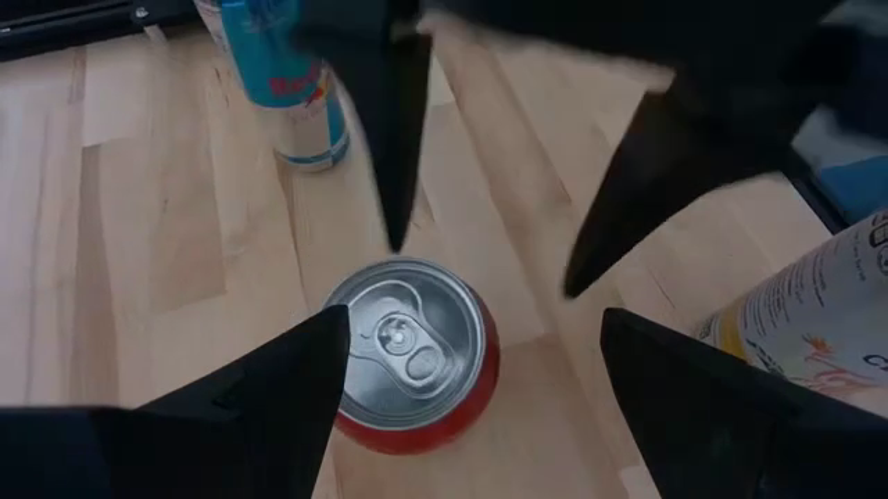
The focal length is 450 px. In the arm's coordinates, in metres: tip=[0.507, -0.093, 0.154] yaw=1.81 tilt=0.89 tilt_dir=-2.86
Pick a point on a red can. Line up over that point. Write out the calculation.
Red can: at (411, 363)
Where the gripper would land: (486, 370)
Gap right in the picture ≈ -0.022 m
Gap up in the picture ≈ 0.001 m
Picture right, in the arm's axes = (cos(yaw), sin(yaw)) = (cos(1.81), sin(1.81)) = (-0.237, 0.972)
Picture up, in the arm's axes = (-sin(yaw), cos(yaw)) = (-0.972, -0.237)
Move = gap right * picture right + gap up * picture up = -0.022 * (-0.237, 0.972) + 0.001 * (-0.972, -0.237) = (0.004, -0.022) m
New position = tip + move = (0.507, -0.093) + (0.004, -0.022) = (0.511, -0.115) m
Length of the move = sqrt(0.004^2 + (-0.022)^2) = 0.022 m
Lined up to begin with (within 0.02 m)? 0.022 >= 0.02, so no
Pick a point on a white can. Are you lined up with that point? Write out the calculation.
White can: at (819, 333)
Where the gripper would land: (486, 370)
Gap right in the picture ≈ 0.130 m
Gap up in the picture ≈ 0.021 m
Picture right, in the arm's axes = (cos(yaw), sin(yaw)) = (cos(1.81), sin(1.81)) = (-0.237, 0.972)
Picture up, in the arm's axes = (-sin(yaw), cos(yaw)) = (-0.972, -0.237)
Move = gap right * picture right + gap up * picture up = 0.130 * (-0.237, 0.972) + 0.021 * (-0.972, -0.237) = (-0.051, 0.121) m
New position = tip + move = (0.507, -0.093) + (-0.051, 0.121) = (0.456, 0.028) m
Length of the move = sqrt((-0.051)^2 + 0.121^2) = 0.131 m
Lined up (within 0.02 m)? 0.131 >= 0.02, so no
